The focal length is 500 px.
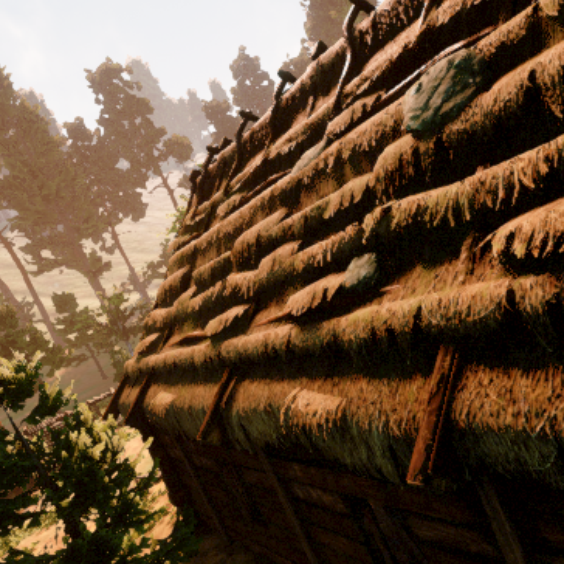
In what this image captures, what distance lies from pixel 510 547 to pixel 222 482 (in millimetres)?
6679

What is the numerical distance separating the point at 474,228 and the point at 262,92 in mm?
77362

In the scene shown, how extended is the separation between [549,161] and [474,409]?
5.85ft

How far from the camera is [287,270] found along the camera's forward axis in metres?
6.51

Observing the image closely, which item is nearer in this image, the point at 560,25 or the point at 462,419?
the point at 462,419

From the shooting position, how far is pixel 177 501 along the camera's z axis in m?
11.8

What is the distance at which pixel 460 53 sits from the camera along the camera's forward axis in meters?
4.58

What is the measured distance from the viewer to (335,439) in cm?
454

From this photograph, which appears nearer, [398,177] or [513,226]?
[513,226]

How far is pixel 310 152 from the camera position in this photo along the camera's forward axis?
24.0ft

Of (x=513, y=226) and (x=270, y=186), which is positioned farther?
(x=270, y=186)

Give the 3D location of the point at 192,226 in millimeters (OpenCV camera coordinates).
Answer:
(-2042, -1301, 12438)

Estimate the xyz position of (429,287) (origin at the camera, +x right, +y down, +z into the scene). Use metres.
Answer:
(1.24, 0.04, 3.98)

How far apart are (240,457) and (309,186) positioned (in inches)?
172

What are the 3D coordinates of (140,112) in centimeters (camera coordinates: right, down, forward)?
(-1713, -2113, 6658)

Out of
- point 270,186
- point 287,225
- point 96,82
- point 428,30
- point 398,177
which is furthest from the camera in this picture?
point 96,82

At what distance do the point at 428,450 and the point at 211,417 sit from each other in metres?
3.98

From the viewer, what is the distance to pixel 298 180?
7430 mm

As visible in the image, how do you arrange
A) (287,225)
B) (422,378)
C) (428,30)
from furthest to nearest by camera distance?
1. (287,225)
2. (428,30)
3. (422,378)

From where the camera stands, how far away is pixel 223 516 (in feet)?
33.8

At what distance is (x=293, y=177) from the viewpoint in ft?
24.5

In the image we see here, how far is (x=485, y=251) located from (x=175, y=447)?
9.00 meters

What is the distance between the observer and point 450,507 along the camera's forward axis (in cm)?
418
